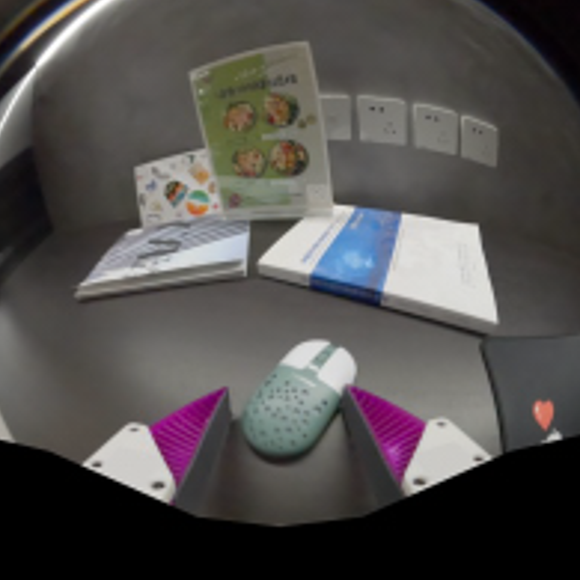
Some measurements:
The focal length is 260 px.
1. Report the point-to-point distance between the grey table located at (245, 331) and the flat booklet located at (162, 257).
0.220 metres
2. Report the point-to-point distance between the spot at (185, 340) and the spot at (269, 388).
0.132 metres
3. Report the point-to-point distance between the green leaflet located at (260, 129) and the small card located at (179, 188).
0.231 metres
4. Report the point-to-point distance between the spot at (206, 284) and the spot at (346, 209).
0.271 metres
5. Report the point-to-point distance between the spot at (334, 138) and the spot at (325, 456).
0.468 metres
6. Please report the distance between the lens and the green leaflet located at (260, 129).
0.360 metres
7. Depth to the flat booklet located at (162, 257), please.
0.382 metres
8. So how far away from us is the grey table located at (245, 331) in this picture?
0.265 metres
